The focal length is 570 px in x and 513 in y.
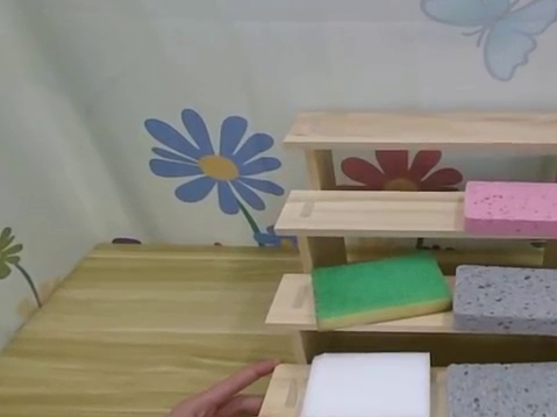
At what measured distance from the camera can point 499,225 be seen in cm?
45.4

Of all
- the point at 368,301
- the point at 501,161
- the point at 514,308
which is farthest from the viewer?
the point at 501,161

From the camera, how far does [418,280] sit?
0.48 meters

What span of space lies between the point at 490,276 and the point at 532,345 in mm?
160

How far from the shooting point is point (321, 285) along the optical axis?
502 millimetres

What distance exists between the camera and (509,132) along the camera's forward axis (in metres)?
0.49

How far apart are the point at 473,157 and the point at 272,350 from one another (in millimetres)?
314

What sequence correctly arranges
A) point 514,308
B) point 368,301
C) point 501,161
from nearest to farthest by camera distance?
point 514,308 < point 368,301 < point 501,161

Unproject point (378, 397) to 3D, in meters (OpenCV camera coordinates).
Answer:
(0.076, 0.163, 0.440)

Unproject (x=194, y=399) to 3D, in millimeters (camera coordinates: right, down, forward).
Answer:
(-67, 177, 511)

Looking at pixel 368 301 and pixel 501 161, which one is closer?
pixel 368 301

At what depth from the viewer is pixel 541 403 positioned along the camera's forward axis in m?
0.41

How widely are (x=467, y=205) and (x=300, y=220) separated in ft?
0.49

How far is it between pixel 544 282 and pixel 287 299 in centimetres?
22.6

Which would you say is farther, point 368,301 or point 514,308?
point 368,301

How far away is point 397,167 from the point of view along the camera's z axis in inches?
24.69

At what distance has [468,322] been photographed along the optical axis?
1.447 ft

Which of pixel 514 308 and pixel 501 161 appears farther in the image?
pixel 501 161

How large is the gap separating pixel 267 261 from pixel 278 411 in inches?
11.79

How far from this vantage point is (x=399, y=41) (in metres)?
0.52

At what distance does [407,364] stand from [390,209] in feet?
0.50

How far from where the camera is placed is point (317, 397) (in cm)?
45.6

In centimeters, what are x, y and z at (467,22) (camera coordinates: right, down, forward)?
(16.8, -18.8, 49.4)
